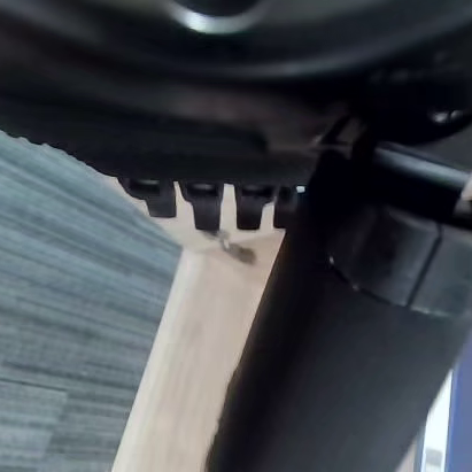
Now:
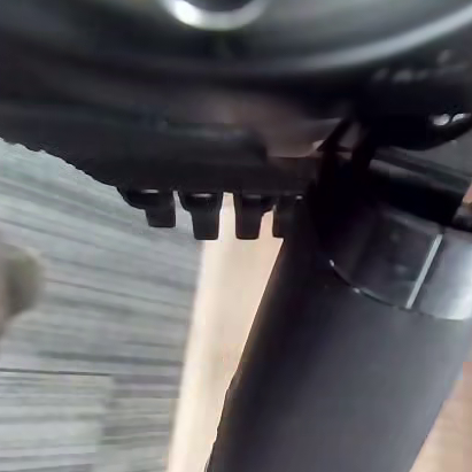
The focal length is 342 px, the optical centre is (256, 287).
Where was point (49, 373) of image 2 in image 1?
[12, 382]
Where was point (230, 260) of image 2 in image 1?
[194, 298]
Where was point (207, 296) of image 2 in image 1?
[169, 328]
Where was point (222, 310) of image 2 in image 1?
[179, 343]
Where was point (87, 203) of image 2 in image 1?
[72, 237]
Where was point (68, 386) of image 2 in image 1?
[26, 395]
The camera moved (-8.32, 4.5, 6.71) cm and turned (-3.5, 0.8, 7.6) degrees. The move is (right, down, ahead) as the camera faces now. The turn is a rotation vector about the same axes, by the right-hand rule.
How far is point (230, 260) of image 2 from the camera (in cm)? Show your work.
Match in image 1: (194, 298)
Lens distortion: small
Corrected for the turn = (194, 298) rotated by (3.5, -0.8, -7.6) degrees = (190, 286)
Disparity in x = 190 − 230 = -40 px
Pixels from centre = 190 − 256 = -66 px
Depth = (focal length × move right − pixels from centre × move ahead) ÷ disparity = (342 × (-8.32) − (-66) × 6.71) ÷ (-40) = (-2845.44 − (-442.86)) ÷ (-40) = -2402.58 ÷ (-40) = 60.1 cm
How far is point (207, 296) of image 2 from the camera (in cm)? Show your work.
Match in image 1: (169, 328)
Lens distortion: small
Corrected for the turn = (169, 328) rotated by (3.5, -0.8, -7.6) degrees = (169, 319)
Disparity in x = 169 − 207 = -38 px
Pixels from centre = 169 − 256 = -87 px
Depth = (focal length × move right − pixels from centre × move ahead) ÷ disparity = (342 × (-8.32) − (-87) × 6.71) ÷ (-38) = (-2845.44 − (-583.77)) ÷ (-38) = -2261.67 ÷ (-38) = 59.5 cm
